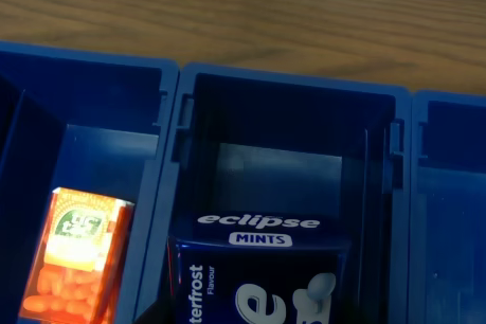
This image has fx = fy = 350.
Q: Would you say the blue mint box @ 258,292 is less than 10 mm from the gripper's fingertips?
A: Nope
